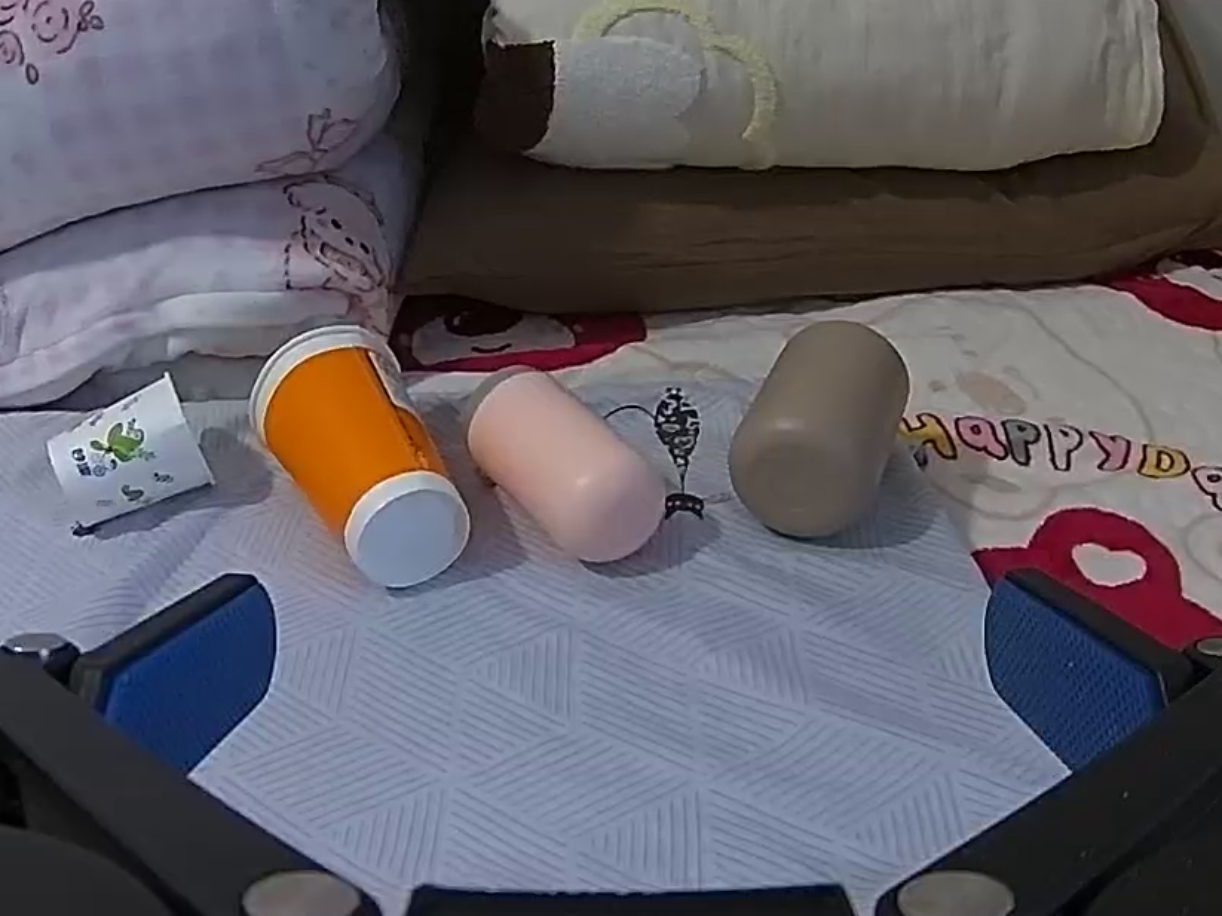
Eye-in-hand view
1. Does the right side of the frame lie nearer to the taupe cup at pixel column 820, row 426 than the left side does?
Yes
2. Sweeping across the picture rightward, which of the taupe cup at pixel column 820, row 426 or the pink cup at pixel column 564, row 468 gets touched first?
The pink cup
